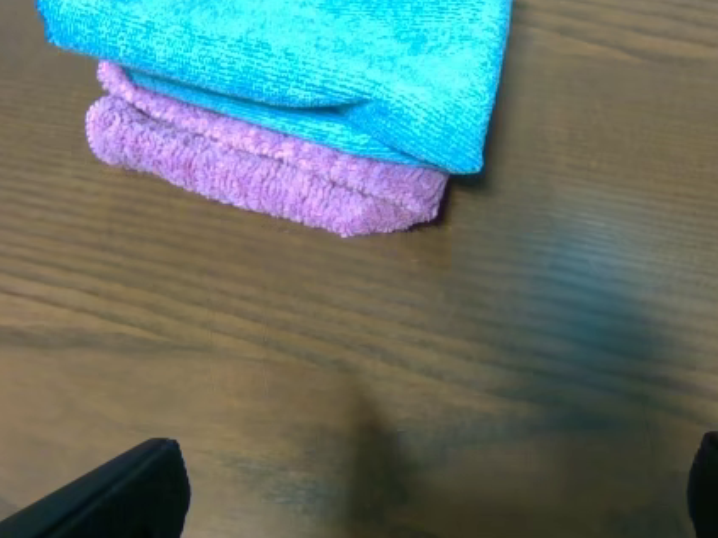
**what is the distance from camera to the spot at (630, 238) minus the distance to the spot at (396, 491)
Give it in cm.**
3.3 cm

**Need depth of the spot at (554, 243) from the camera. Give it in cm.**
21.1 cm

**Which of the spot at (41, 218) or the spot at (617, 413) is the shorter distance from the camera?**
The spot at (617, 413)

**What's the camera's distance to the spot at (112, 426)? Give it in cm.**
19.8 cm

